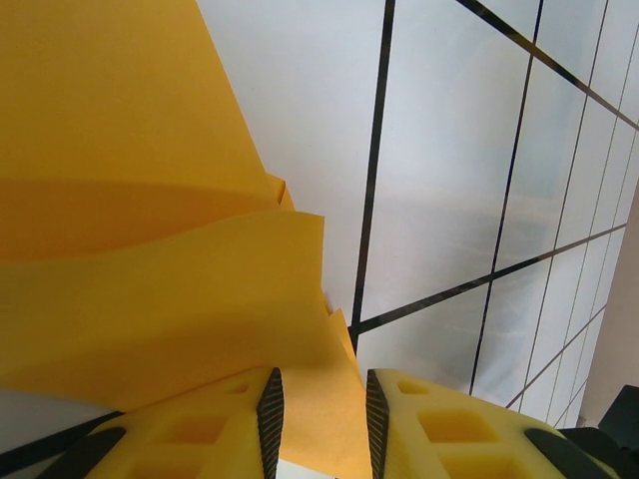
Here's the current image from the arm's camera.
1. how far to the layered paper at (x=151, y=250) from the fingertips
(in cm) Answer in JSON.
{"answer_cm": 5.2}
